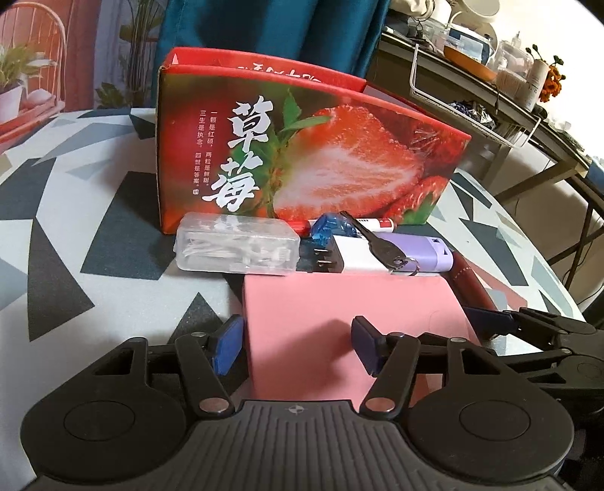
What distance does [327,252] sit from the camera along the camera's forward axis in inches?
8.80

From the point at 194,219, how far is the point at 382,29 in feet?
1.95

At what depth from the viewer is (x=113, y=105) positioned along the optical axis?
0.71 m

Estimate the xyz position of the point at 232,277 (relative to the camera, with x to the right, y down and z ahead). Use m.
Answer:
(-0.046, 0.016, 0.197)

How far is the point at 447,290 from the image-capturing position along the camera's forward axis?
8.55 inches

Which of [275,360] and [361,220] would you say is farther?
[361,220]

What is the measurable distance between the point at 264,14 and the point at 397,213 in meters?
0.38

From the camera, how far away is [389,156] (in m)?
0.23

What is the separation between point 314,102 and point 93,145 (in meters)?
0.31

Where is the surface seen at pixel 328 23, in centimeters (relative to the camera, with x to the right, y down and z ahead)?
(5.6, -41.5, 37.9)

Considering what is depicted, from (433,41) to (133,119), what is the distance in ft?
2.62

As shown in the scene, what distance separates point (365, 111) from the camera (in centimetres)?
19.1

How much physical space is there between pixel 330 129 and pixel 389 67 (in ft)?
3.18

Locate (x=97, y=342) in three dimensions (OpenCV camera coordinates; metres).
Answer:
(-0.118, 0.052, 0.131)

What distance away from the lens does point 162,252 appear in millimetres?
195

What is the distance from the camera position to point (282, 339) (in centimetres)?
15.0

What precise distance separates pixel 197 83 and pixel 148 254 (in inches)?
4.92

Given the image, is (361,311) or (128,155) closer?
(361,311)

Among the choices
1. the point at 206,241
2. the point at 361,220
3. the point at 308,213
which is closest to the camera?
the point at 206,241

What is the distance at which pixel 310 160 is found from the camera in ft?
0.68

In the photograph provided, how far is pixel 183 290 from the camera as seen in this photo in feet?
0.58

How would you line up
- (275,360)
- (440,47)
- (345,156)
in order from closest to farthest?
(275,360) → (345,156) → (440,47)

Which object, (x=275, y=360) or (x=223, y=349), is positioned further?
(x=275, y=360)
